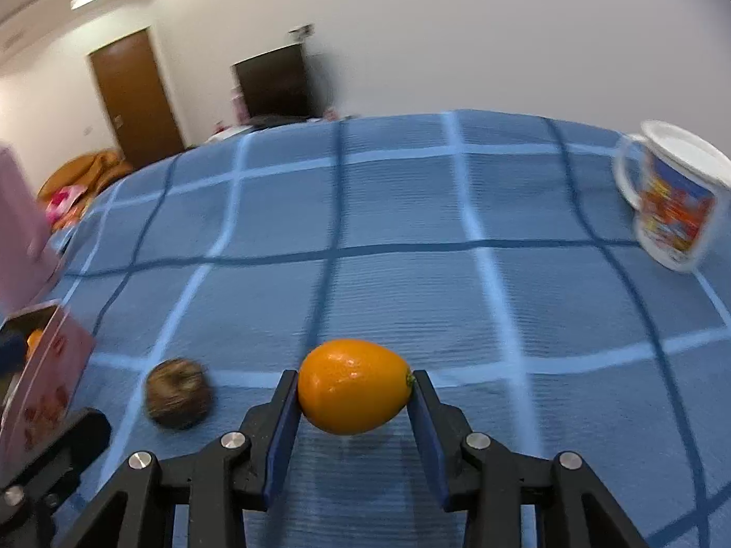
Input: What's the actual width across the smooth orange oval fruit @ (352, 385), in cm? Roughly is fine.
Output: 4 cm
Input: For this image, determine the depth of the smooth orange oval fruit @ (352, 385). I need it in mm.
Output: 98 mm
